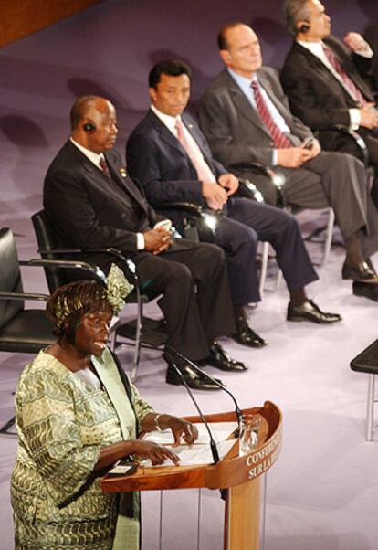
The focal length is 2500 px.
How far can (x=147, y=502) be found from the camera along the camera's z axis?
884 centimetres

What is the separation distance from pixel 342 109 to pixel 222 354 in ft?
12.8

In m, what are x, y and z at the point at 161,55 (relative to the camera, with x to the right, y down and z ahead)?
(-0.23, -1.79, 20.31)

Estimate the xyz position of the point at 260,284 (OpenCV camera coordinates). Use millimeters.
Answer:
(391, 52, 13609)

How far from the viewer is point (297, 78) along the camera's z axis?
14867 millimetres

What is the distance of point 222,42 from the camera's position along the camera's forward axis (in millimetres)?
13812

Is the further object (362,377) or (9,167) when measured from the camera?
(9,167)

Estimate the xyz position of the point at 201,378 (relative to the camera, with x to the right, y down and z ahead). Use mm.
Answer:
(54, 457, 11016)

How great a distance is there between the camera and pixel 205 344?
11.1 m

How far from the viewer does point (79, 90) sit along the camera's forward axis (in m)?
19.3

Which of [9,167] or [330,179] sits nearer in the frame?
[330,179]

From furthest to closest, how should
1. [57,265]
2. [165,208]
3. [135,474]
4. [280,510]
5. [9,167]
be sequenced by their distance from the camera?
[9,167] → [165,208] → [57,265] → [280,510] → [135,474]

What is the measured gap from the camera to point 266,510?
873 centimetres

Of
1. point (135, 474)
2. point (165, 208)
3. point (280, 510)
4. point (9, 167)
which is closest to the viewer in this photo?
point (135, 474)

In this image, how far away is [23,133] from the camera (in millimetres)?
18203

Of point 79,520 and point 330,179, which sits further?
point 330,179

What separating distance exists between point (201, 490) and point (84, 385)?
242cm

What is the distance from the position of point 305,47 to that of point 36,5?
5602mm

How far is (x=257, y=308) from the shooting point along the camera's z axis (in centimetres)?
1325

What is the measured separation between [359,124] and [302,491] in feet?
21.2

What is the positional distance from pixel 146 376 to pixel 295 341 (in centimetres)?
124

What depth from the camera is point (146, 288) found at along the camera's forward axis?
11156mm

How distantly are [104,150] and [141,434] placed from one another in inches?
176
